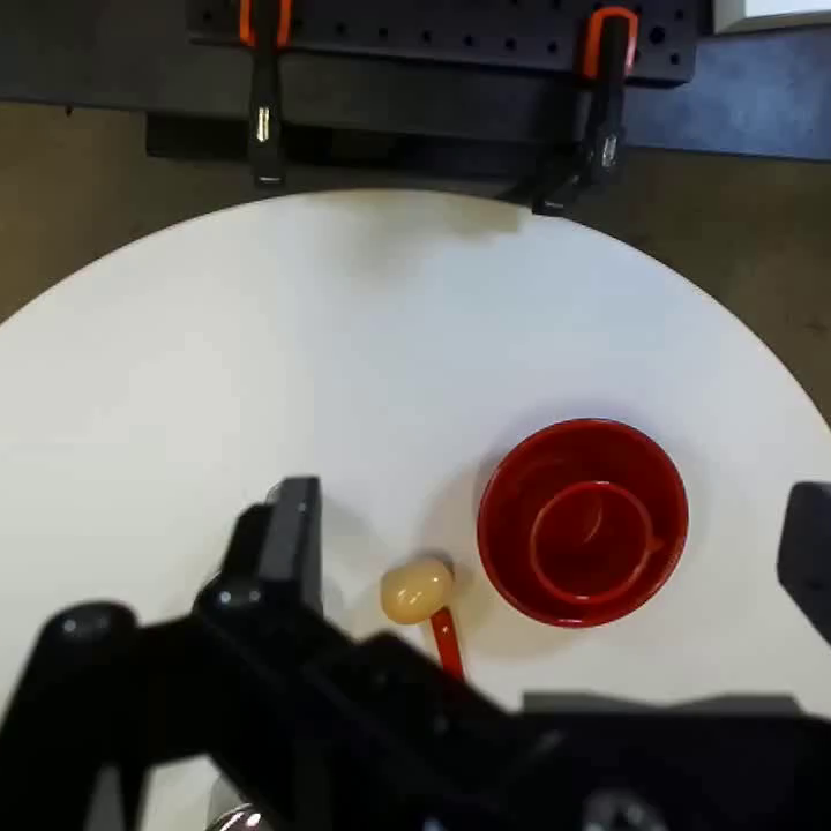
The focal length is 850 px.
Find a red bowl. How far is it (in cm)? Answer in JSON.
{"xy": [583, 450], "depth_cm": 63.8}
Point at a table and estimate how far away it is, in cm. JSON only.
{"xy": [53, 439], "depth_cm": 64.4}
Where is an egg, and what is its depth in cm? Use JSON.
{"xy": [417, 591], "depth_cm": 64.7}
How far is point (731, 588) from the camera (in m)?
0.72
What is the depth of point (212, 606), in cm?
11.4
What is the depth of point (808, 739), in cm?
9.3
